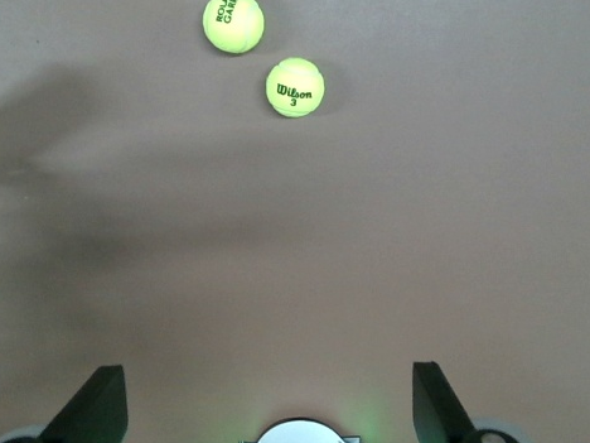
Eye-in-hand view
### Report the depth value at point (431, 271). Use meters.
approx. 0.674 meters

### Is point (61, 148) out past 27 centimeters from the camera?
yes

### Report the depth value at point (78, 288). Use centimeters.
approx. 68.7 centimeters

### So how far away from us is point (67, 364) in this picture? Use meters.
approx. 0.729 meters

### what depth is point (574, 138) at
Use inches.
approx. 24.1 inches

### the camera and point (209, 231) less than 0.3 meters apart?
no

